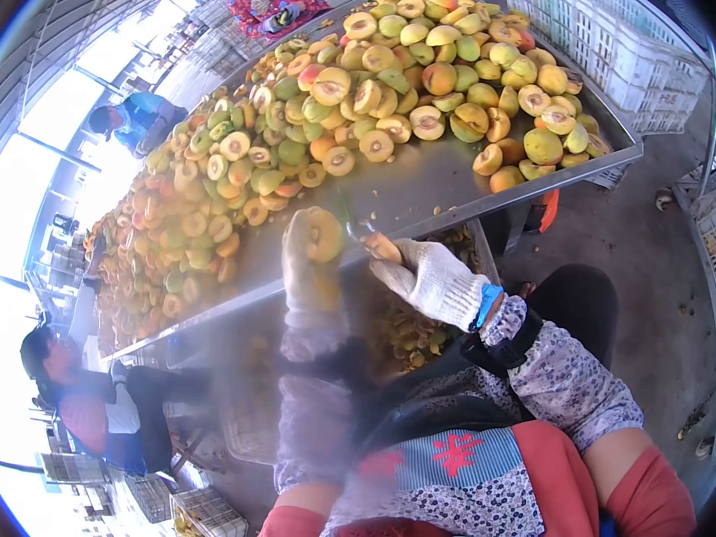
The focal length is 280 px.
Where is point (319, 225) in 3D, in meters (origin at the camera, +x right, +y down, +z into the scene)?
(-0.045, -0.051, 0.318)

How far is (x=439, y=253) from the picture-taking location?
28.0 centimetres

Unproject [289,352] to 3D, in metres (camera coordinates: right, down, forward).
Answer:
(-0.080, 0.098, 0.305)

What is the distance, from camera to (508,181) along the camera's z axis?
34.8cm

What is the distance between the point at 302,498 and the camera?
0.714 feet

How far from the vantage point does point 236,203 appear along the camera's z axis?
0.55 m

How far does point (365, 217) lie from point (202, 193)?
1.254 feet

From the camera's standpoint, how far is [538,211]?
1.668 feet

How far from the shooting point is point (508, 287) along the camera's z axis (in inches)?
25.58

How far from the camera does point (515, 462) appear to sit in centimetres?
16.1

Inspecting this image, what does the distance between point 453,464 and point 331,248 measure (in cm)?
26.2

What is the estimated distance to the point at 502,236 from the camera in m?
0.60

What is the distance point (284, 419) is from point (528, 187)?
0.43 meters

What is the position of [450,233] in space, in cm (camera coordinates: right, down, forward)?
(23.0, -8.7, 65.3)

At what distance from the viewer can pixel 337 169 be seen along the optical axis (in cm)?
48.7
